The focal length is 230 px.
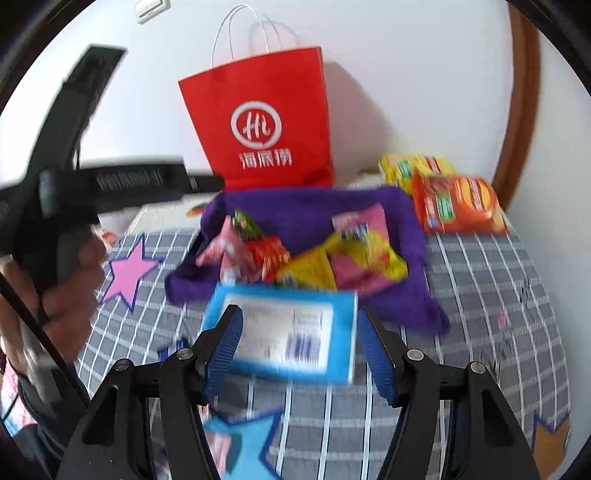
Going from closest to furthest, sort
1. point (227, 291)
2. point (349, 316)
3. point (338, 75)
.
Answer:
point (349, 316) < point (227, 291) < point (338, 75)

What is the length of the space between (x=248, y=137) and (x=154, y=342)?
0.351 m

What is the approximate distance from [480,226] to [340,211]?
25.0 cm

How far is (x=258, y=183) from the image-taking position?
41.1 centimetres

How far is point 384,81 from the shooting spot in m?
0.329

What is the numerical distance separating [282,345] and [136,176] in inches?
6.86

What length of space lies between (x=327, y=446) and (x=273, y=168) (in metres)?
0.412

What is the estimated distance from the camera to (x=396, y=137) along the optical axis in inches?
16.43

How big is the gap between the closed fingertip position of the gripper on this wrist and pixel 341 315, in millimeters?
86

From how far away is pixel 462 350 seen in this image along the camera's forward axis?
199 mm

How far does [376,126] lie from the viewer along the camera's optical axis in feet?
1.331

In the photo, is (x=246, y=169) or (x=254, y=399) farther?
(x=246, y=169)

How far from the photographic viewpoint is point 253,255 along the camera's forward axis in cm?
30.6

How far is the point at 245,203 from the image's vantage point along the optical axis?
40.0 cm

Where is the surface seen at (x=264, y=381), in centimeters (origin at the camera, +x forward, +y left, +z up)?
(21.8, 3.9, -14.3)

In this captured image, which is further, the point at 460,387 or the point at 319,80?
the point at 319,80

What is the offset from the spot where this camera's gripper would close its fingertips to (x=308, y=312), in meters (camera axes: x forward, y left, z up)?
(0.080, -0.007, -0.021)

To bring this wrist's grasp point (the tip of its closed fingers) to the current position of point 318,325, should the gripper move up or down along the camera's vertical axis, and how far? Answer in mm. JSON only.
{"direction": "down", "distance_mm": 31}

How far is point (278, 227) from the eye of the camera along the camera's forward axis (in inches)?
14.64

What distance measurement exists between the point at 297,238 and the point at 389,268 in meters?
0.149

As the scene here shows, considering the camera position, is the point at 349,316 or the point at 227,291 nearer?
the point at 349,316

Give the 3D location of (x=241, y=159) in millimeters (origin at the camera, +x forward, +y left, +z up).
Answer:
(373, 105, 164)

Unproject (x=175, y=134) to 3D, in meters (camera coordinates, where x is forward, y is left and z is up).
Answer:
(0.437, 0.302, 0.284)

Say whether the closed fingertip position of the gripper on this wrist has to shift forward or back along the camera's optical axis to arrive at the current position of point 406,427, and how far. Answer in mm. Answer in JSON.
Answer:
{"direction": "back", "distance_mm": 87}

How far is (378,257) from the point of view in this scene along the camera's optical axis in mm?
252

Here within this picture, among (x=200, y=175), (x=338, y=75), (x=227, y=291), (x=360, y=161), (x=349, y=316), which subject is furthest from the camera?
(x=360, y=161)

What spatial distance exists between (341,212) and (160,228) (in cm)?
38.5
